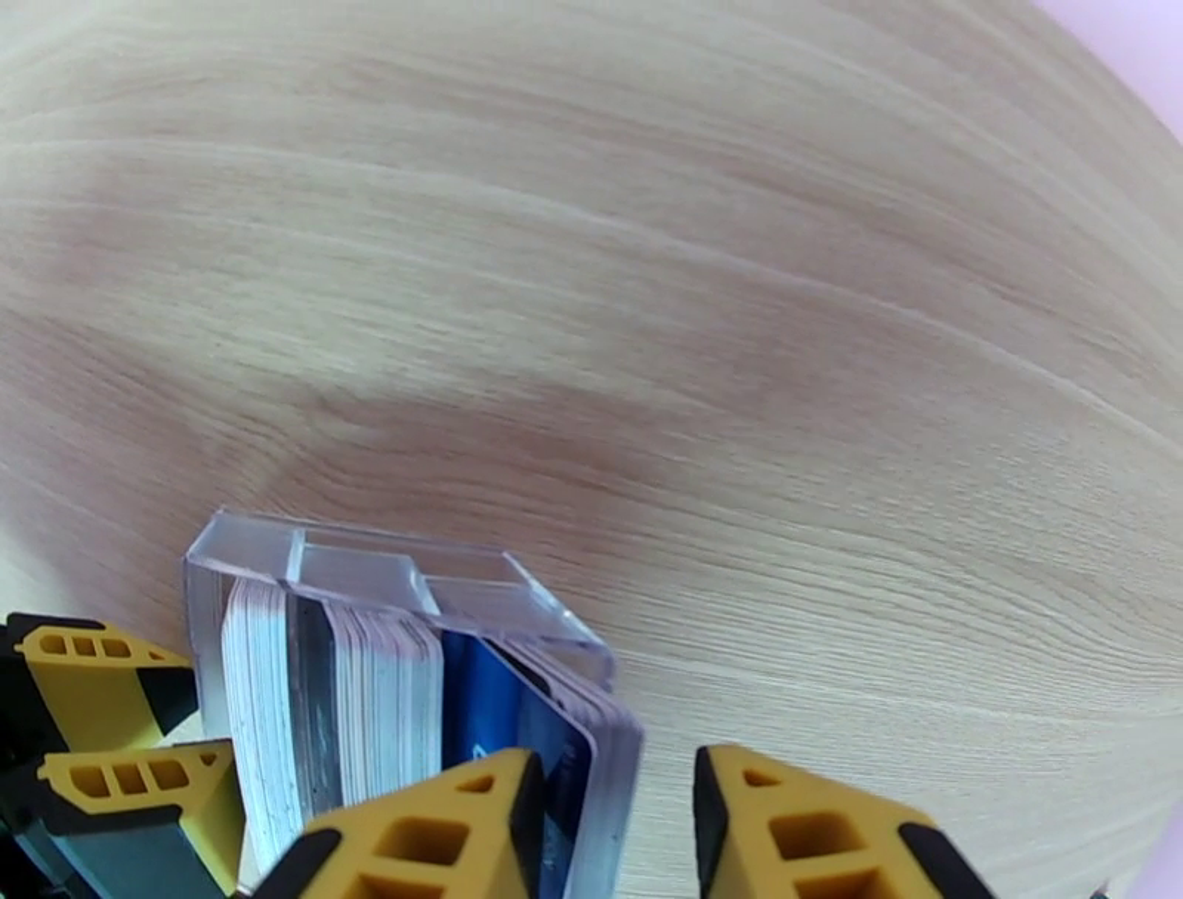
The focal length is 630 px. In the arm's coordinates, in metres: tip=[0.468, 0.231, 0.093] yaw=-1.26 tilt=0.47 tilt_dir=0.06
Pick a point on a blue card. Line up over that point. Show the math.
Blue card: at (499, 707)
Spot straight below the gripper: (626, 774)
Offset right in the image ≈ -0.021 m
Offset up in the image ≈ 0.005 m
Image right, in the arm's axes = (cos(yaw), sin(yaw)) = (cos(-1.26), sin(-1.26)) = (0.306, -0.952)
Image up, in the arm's axes = (-sin(yaw), cos(yaw)) = (0.952, 0.306)
Move = offset right · image right + offset up · image up = -0.021 · (0.306, -0.952) + 0.005 · (0.952, 0.306) = (-0.002, 0.022) m
New position = tip + move = (0.468, 0.231) + (-0.002, 0.022) = (0.466, 0.253) m
Distance to move = √((-0.002)² + 0.022²) = 0.022 m
Lined up before the move (within 0.02 m)? 0.022 ≥ 0.02, so no
